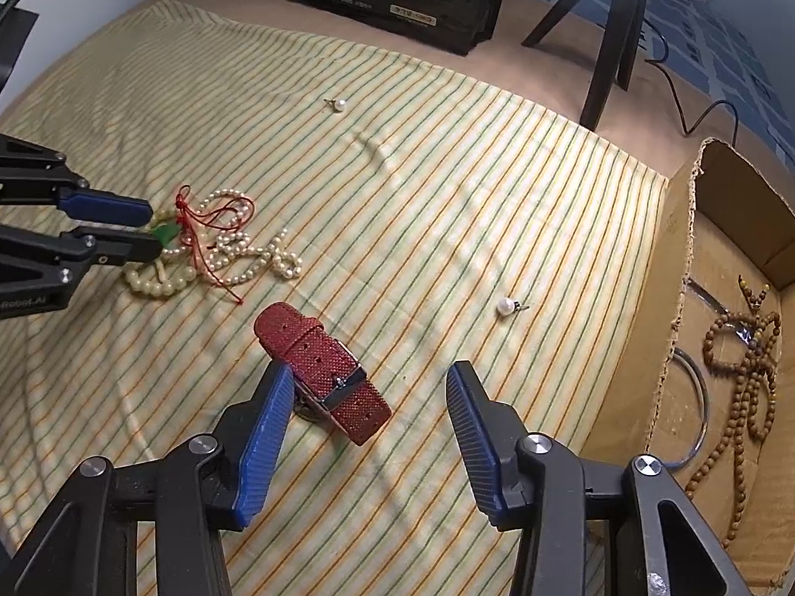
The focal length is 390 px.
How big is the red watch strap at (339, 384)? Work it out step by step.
True span: about 5.9 cm
Endpoints: (266, 308), (380, 427)
Span in pixels = sqrt((380 - 266)^2 + (427 - 308)^2) = 165 px
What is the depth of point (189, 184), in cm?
22.3
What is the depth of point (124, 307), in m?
0.187
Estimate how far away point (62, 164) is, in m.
0.166
